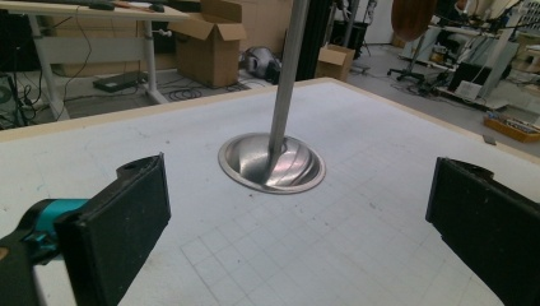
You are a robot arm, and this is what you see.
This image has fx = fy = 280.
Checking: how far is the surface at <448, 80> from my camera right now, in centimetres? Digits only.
335.5
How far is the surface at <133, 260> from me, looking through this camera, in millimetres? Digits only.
70
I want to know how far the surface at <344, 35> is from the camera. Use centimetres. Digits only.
345.4
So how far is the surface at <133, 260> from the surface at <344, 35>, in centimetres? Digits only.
383.2
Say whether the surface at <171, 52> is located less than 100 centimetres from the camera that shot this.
no
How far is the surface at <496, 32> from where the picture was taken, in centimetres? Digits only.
310.9
